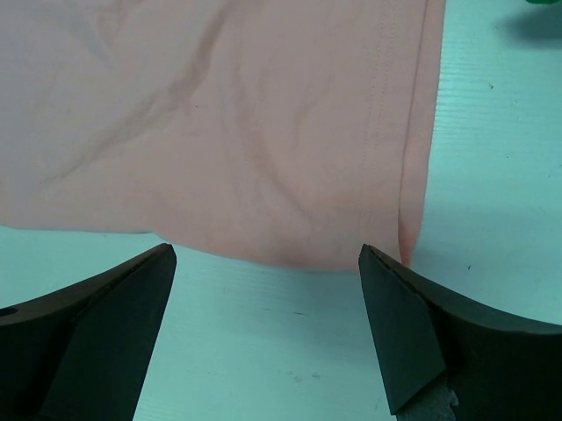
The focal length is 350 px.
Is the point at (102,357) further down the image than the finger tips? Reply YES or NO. YES
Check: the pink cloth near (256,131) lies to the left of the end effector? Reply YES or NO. YES
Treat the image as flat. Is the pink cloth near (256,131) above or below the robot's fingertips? above
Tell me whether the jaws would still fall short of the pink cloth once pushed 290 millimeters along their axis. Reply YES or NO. NO
